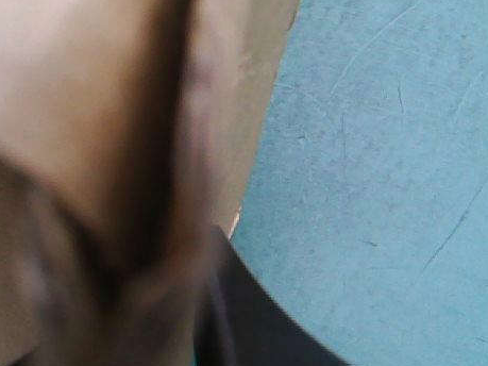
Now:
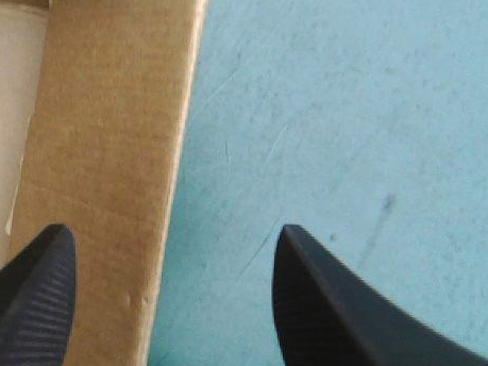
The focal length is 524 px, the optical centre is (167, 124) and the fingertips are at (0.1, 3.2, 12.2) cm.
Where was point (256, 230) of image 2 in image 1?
[448, 203]
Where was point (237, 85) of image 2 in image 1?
[410, 24]
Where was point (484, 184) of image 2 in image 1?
out of view
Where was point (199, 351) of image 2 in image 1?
out of view
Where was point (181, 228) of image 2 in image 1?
[339, 189]
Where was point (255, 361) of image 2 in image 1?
out of view
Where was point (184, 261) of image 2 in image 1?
[345, 235]
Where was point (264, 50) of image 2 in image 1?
out of view
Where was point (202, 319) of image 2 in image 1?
[373, 323]
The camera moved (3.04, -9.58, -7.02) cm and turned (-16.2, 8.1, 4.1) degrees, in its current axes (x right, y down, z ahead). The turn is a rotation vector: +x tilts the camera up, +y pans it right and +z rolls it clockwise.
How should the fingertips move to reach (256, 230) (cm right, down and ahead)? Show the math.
Same point in image 1: (448, 203)
Lens distortion: small
With the camera's turn undone = (448, 203) rotated by (16.2, -8.1, -4.1) degrees = (359, 37)
Disparity in y = 37 - 230 = -193 px
Pixels from centre = 37 - 124 = -87 px
Depth = (focal length × move down - pixels from centre × move ahead) / disparity = (524 × (-9.58) - (-87) × (-7.02)) / (-193) = (-5019.92 - 610.74) / (-193) = -5630.66 / (-193) = 29.2 cm
Right of the camera = (x - centre x) × depth / focal length = (256 - 167) × 29.2 / 524 = 5.0 cm
Down from the camera = (y - centre y) × depth / focal length = (230 - 124) × 29.2 / 524 = 5.9 cm
From the fingertips = (right, down, depth) - fingertips = (5.0, 5.9, 29.2) - (0.1, 3.2, 12.2) = (4.9, 2.7, 17.0) cm
Between the fingers? no
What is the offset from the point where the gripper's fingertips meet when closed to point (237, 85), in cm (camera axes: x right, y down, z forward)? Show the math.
Same point in image 1: (410, 24)
Lens distortion: small
With the camera's turn undone = (410, 24) rotated by (16.2, -8.1, -4.1) degrees = (331, -149)
Disparity in y = -149 - 85 = -234 px
Pixels from centre = -149 - 124 = -273 px
Depth = (focal length × move down - pixels from centre × move ahead) / disparity = (524 × (-9.58) - (-273) × (-7.02)) / (-234) = (-5019.92 - 1916.46) / (-234) = -6936.38 / (-234) = 29.6 cm
Right of the camera = (x - centre x) × depth / focal length = (237 - 167) × 29.6 / 524 = 4.0 cm
Down from the camera = (y - centre y) × depth / focal length = (85 - 124) × 29.6 / 524 = -2.2 cm
From the fingertips = (right, down, depth) - fingertips = (4.0, -2.2, 29.6) - (0.1, 3.2, 12.2) = (3.9, -5.4, 17.4) cm
Between the fingers? no
